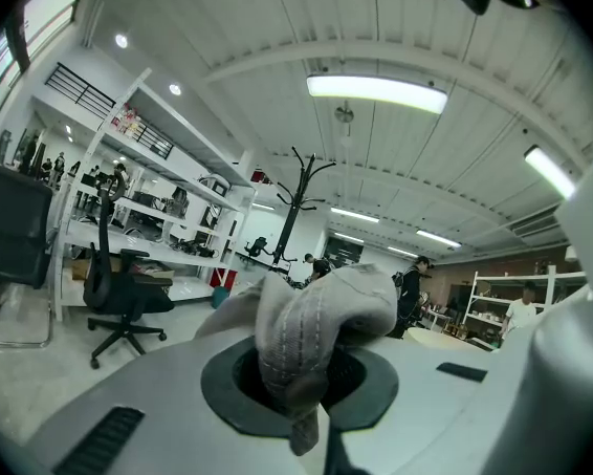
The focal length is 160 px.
<question>distance from camera to point x=374, y=206? Answer in metres.</question>
<answer>~3.59 meters.</answer>
<question>Where in the image do you see the coat rack, and how far from the camera (in metres)?</question>
<answer>x=293, y=213, 0.91 meters</answer>
<question>need distance point x=267, y=213 to point x=375, y=137
Answer in metres.</question>
<answer>~4.37 meters.</answer>
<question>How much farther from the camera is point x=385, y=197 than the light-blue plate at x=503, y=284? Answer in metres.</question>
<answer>I don't see the light-blue plate anywhere in the frame.</answer>
